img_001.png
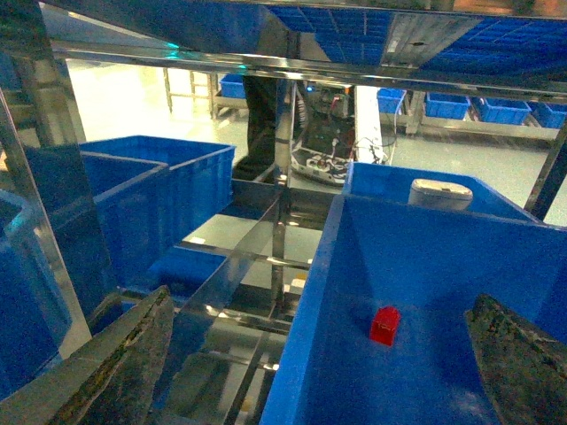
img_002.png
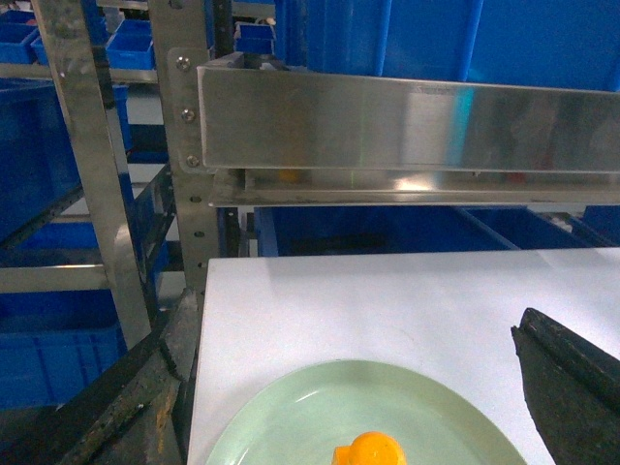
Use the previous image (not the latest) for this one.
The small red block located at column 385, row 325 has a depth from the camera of 48.2 cm.
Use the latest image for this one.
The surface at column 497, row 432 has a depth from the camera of 23.1 cm.
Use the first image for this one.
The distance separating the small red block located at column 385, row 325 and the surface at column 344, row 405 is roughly 12.7 cm.
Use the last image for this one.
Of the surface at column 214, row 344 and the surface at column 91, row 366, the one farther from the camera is the surface at column 91, row 366.
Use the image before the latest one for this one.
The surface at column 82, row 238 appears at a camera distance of 23.8 cm.
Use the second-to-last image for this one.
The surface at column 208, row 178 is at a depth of 85.3 cm.
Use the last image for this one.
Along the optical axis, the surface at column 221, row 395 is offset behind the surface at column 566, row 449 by 17.8 cm.
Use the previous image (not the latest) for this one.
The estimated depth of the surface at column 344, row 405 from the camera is 39.9 cm.
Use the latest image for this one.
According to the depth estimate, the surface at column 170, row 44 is 36.2 cm from the camera.
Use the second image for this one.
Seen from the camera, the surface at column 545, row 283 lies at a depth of 39.9 cm.
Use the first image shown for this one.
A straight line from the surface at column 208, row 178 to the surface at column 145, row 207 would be 29.0 cm long.
